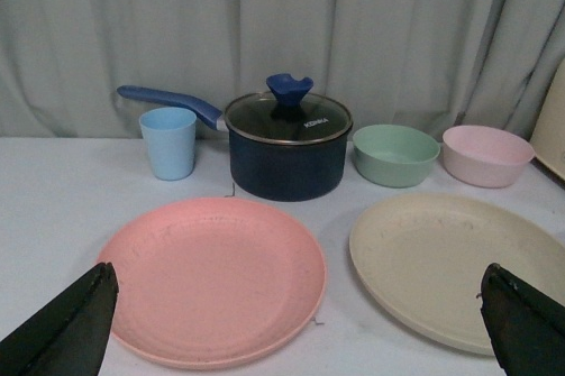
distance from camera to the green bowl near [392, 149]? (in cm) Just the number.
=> 68
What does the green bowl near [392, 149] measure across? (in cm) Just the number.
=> 11
